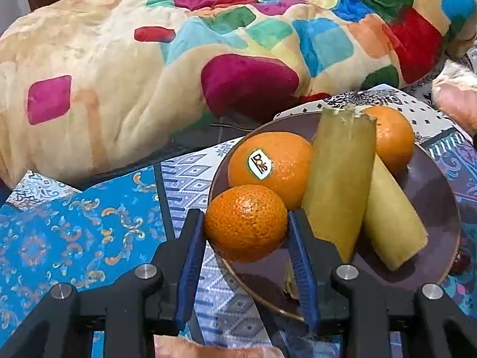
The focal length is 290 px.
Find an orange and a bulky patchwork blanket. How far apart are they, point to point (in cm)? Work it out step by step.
Orange: pixel (245, 219), depth ≈ 10.6 cm
Bulky patchwork blanket: pixel (88, 83), depth ≈ 40.7 cm
Difference across the image ≈ 28.4 cm
Depth difference = 40.7 - 10.6 = 30.1 cm
Straight-line distance = √(difference across the image² + depth difference²) = √(28.4² + 30.1²) = 41.4 cm
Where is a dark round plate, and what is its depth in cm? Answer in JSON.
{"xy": [423, 183], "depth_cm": 21.3}
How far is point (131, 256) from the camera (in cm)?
19.4
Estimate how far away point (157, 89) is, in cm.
40.0
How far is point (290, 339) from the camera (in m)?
0.148
